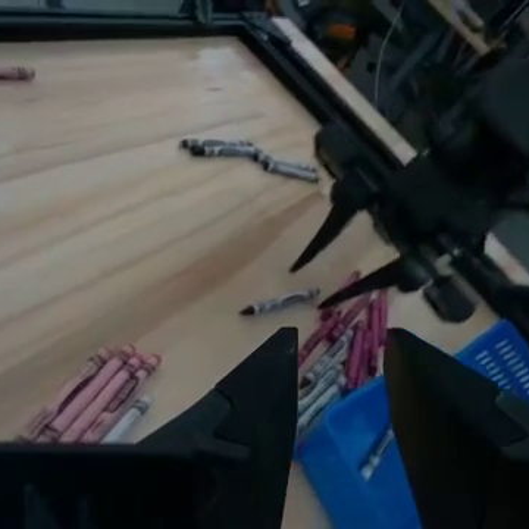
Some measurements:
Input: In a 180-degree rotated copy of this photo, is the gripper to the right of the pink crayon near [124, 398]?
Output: No
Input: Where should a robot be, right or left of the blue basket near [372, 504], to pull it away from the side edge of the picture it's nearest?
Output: Left
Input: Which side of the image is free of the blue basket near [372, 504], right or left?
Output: Left
